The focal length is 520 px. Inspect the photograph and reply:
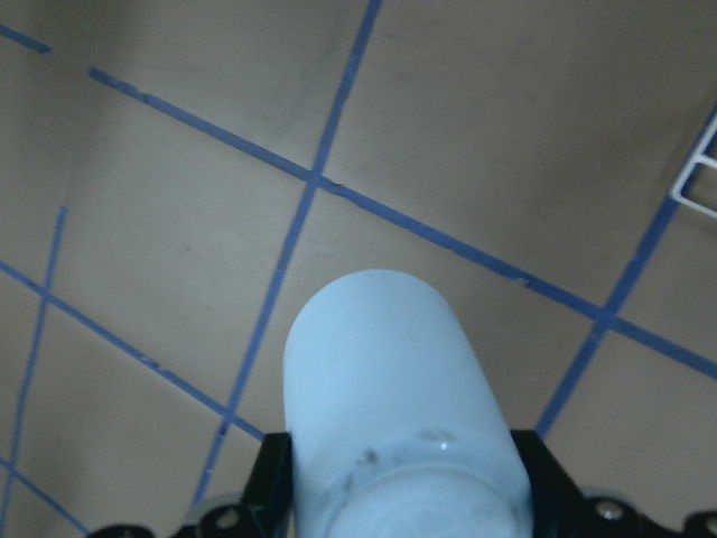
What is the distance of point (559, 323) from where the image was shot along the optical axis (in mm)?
369

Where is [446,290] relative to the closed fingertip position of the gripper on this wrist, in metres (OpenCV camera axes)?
(0.053, -0.041, 0.235)

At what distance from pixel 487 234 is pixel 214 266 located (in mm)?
243

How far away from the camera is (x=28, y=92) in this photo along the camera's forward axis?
51.9cm

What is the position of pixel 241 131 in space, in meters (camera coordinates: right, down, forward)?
(-0.100, -0.116, 0.438)

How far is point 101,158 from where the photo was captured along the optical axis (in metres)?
0.50

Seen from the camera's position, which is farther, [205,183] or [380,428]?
[205,183]

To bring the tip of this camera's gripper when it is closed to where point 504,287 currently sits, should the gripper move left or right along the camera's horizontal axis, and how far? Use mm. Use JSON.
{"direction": "right", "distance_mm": 93}

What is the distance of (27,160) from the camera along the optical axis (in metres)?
0.54

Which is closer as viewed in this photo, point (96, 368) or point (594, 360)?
point (594, 360)

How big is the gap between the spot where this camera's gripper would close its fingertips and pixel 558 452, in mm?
271

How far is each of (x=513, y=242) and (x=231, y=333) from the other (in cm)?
26.1

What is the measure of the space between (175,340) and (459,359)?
410mm

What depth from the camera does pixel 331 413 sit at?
0.430ft

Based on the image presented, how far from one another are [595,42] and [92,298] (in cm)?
50.1

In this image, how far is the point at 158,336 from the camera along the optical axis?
1.665 feet

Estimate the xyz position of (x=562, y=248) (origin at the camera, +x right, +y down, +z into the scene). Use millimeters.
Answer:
(140, -14, 360)

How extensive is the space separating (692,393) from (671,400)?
14mm

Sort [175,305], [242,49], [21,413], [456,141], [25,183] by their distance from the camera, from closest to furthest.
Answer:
1. [456,141]
2. [242,49]
3. [175,305]
4. [25,183]
5. [21,413]

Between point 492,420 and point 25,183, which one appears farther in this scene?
point 25,183

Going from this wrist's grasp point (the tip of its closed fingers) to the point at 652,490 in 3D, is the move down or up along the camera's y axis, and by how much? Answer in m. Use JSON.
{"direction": "down", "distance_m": 0.097}

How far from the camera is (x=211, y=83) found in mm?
441

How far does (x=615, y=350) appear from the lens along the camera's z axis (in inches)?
14.08

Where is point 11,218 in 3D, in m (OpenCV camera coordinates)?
(-0.375, -0.055, 0.557)

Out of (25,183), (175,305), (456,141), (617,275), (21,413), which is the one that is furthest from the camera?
(21,413)

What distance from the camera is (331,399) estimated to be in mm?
135

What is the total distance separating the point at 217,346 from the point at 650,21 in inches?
16.44
